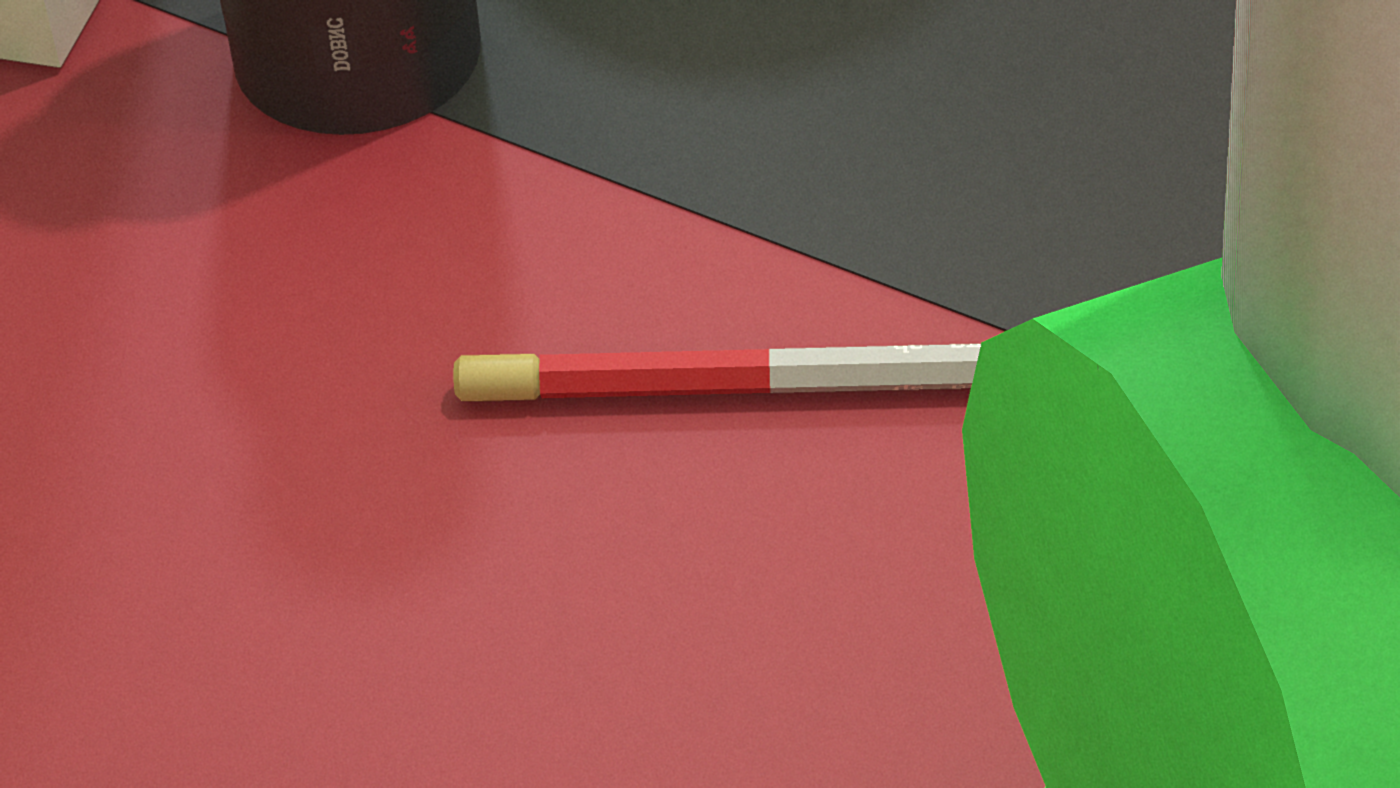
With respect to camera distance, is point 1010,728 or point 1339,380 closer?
point 1339,380

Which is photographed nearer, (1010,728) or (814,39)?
(1010,728)

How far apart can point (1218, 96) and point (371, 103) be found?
0.148 meters

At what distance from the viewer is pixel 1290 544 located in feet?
0.965

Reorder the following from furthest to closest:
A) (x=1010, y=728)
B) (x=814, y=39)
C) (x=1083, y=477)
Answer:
(x=814, y=39) > (x=1010, y=728) > (x=1083, y=477)

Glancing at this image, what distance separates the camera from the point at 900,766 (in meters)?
0.466

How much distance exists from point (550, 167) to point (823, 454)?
82 millimetres

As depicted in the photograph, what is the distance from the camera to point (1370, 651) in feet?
0.957

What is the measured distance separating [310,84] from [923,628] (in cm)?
15.2

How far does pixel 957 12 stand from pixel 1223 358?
0.910ft

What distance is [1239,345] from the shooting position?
30.8cm

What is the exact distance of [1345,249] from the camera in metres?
0.283

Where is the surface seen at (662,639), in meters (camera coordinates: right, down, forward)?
(-0.006, 0.037, 0.483)

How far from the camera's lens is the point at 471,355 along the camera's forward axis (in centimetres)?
51.5

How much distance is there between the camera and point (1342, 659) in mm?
291

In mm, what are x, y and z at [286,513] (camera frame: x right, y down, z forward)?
(-65, 19, 503)

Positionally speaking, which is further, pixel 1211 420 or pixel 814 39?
pixel 814 39

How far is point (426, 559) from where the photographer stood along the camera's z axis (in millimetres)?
496

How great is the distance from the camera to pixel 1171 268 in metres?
0.531

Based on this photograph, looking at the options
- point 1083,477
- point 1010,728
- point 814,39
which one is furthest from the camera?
point 814,39

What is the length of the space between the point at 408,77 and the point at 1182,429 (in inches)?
10.94

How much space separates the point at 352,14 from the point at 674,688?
0.450 feet

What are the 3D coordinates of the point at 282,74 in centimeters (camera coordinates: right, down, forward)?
(-7.2, -5.5, 55.3)
